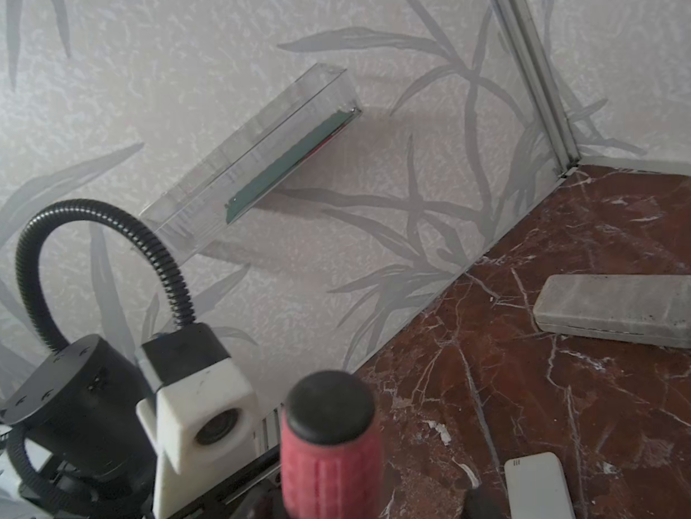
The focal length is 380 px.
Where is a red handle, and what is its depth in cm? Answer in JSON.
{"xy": [332, 475], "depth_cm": 7.4}
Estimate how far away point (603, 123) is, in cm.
63.2
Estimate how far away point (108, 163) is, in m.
0.549
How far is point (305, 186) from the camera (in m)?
0.641
